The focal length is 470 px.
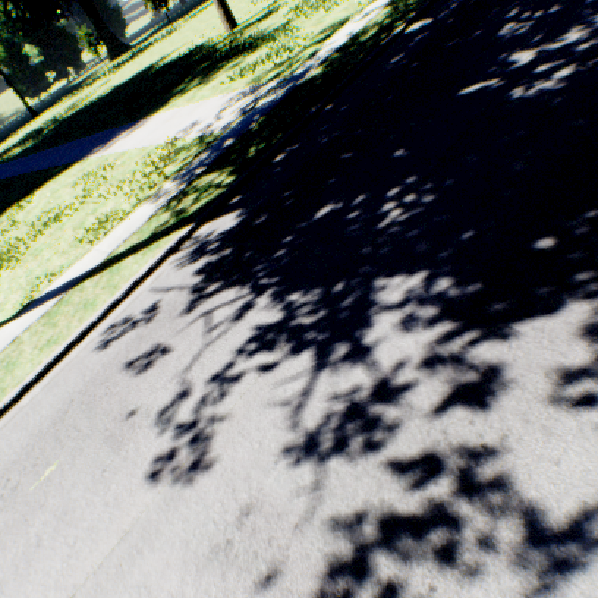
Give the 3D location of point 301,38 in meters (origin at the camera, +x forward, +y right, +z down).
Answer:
(18.40, 0.01, -9.44)

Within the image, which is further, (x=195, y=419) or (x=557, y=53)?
(x=557, y=53)

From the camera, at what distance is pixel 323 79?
1276 cm

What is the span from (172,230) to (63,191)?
11.5 metres

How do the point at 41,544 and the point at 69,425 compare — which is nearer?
the point at 41,544

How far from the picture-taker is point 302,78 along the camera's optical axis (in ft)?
45.4

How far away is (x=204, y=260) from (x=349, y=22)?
11.7m

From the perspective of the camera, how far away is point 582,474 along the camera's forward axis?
3183 millimetres

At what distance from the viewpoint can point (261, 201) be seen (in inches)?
358

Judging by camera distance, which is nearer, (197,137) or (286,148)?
(286,148)

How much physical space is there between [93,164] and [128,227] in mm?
10437

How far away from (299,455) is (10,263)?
45.2ft

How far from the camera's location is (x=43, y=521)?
16.7 ft

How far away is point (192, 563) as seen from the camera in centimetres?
386

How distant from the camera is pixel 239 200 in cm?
966

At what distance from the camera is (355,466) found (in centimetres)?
394

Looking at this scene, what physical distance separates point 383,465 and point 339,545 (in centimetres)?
75

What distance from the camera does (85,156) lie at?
2229cm

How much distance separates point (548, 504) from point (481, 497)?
423 millimetres

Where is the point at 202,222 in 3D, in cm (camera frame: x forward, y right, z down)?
(958, -196, -150)

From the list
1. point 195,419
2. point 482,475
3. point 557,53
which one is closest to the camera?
point 482,475

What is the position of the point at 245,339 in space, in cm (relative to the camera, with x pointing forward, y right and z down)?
(600, -70, 54)

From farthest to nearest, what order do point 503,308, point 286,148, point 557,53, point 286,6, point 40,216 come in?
point 286,6
point 40,216
point 286,148
point 557,53
point 503,308
